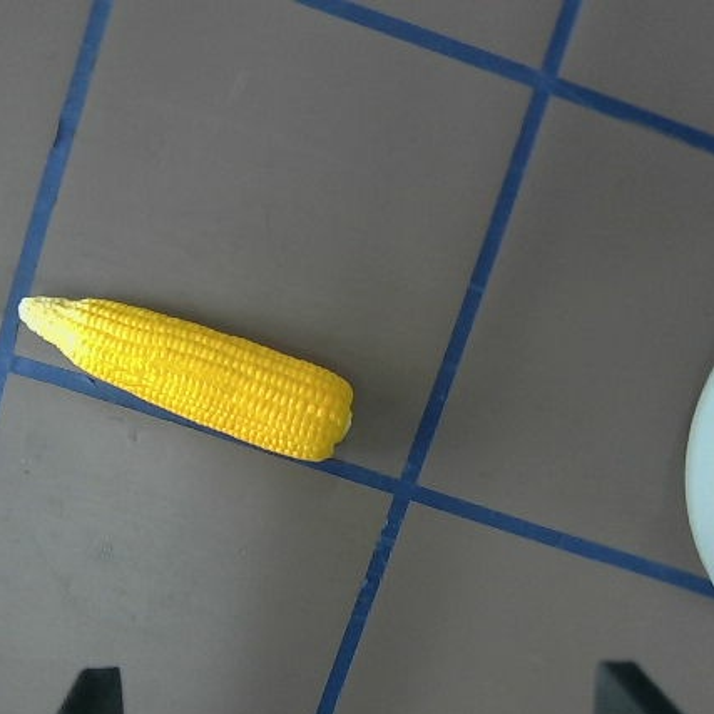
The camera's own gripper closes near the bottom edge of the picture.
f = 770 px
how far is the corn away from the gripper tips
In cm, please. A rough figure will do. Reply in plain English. It measures 25 centimeters.
